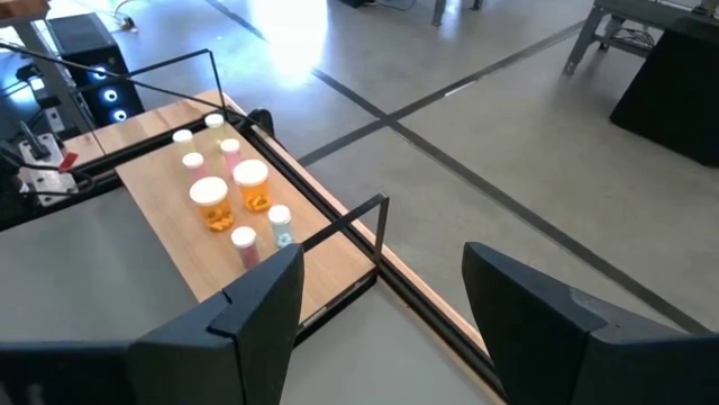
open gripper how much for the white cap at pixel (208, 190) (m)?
0.045 meters
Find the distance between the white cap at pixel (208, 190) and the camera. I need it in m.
0.458 meters
